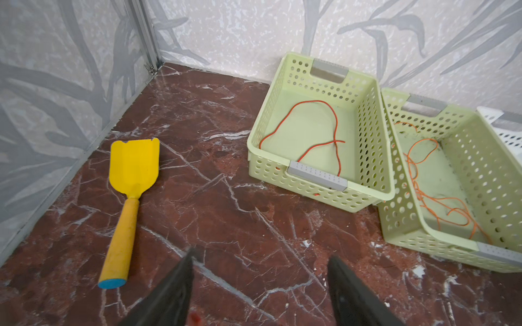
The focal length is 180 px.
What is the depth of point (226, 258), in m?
0.25
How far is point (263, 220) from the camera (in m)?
0.29
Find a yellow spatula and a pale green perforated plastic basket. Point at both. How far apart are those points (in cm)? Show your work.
Yellow spatula: at (134, 155), depth ≈ 29.3 cm
Pale green perforated plastic basket: at (472, 171), depth ≈ 36.0 cm
Difference across the image ≈ 62.0 cm
Depth difference = 36.0 − 29.3 = 6.7 cm
Straight-line distance = √(difference across the image² + depth difference²) = √(62.0² + 6.7²) = 62.4 cm
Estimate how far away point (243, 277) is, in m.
0.24
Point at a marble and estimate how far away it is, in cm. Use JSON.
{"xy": [265, 235], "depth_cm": 27.4}
